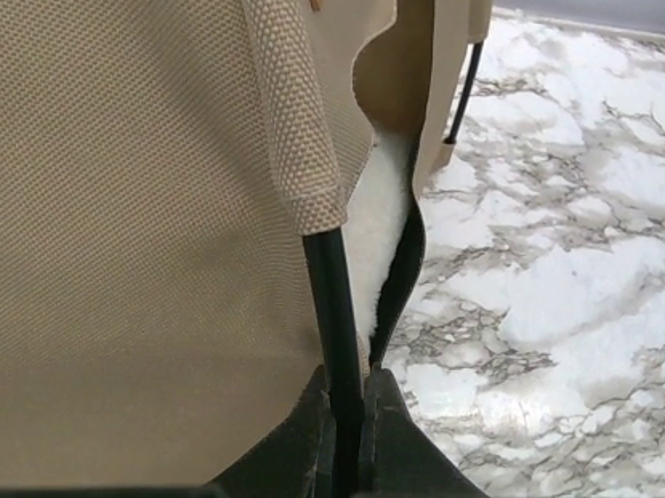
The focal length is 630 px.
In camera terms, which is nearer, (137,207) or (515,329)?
(137,207)

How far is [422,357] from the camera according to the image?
0.462 m

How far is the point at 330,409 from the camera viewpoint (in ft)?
0.375

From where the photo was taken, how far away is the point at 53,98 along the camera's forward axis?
12.7 centimetres

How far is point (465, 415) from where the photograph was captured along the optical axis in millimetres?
453

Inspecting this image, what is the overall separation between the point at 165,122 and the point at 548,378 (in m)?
0.424

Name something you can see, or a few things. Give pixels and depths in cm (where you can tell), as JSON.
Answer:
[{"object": "white fluffy pillow", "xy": [378, 216]}, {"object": "tan fabric", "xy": [61, 200], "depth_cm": 13.7}, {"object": "thin black pole", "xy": [329, 297], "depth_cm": 10.4}]

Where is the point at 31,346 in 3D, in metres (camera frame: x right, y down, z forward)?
(-0.075, 0.025, 0.161)

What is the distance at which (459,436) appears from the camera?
1.467 ft

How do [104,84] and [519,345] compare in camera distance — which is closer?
[104,84]

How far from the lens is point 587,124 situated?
22.52 inches

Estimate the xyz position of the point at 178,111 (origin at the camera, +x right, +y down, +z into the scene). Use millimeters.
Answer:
(-29, -26, 123)

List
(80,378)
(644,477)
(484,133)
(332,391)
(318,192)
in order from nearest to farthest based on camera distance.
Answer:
(318,192), (332,391), (80,378), (644,477), (484,133)

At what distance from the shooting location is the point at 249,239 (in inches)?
5.31

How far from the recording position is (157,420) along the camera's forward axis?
17.7 centimetres

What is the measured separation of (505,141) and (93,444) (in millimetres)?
449

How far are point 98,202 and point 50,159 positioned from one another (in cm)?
1.2

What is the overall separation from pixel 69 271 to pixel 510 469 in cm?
38.8
